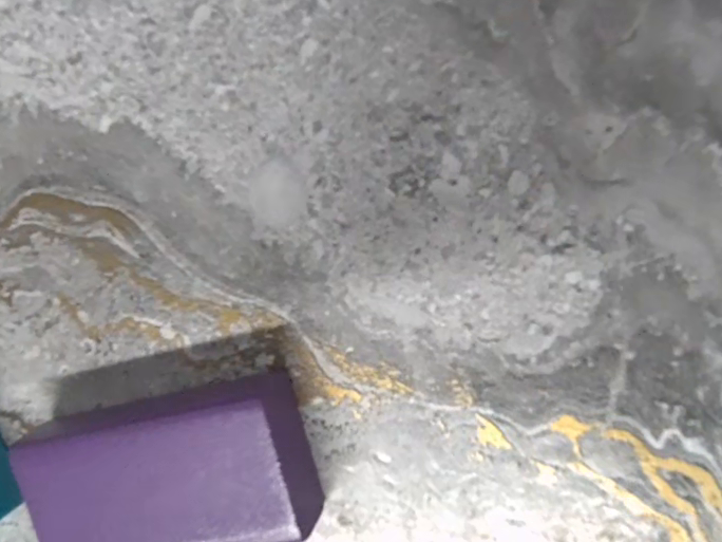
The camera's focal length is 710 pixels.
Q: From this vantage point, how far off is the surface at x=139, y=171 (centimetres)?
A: Somewhere near 15.1 centimetres.
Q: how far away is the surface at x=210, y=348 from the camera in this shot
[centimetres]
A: Maybe 15.4 centimetres.
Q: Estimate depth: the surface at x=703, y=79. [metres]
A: I'd estimate 0.121 metres.
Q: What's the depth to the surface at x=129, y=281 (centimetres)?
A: It's about 15.6 centimetres away.
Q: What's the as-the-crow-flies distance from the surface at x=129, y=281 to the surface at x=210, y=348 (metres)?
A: Roughly 0.022 metres.
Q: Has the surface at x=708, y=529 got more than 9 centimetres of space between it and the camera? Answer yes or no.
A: Yes.
